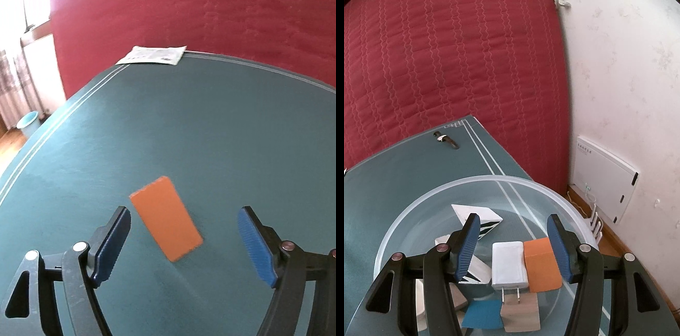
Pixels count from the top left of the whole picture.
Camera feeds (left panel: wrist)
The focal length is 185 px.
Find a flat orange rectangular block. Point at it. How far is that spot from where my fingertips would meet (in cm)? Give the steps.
Where the fingertips would meet: at (185, 206), depth ~ 13.1 cm
Flat orange rectangular block: at (166, 216), depth ~ 11.5 cm
Ahead = object depth - fingertip depth = 11.5 - 13.1 = -1.6 cm
Right of the fingertips ~ -1.2 cm
Down from the fingertips ~ 0.2 cm
Straight-line distance = sqrt(ahead**2 + right**2 + down**2) = sqrt((-1.6)**2 + (-1.2)**2 + 0.2**2) = 2.0 cm
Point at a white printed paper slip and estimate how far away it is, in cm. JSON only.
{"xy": [154, 56], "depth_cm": 36.9}
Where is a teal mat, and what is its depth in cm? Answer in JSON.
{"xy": [244, 129], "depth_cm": 21.5}
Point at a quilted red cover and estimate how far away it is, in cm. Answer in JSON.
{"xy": [229, 8], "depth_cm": 31.8}
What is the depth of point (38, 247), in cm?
11.6
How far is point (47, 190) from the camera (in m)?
0.157
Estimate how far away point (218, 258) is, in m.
0.122
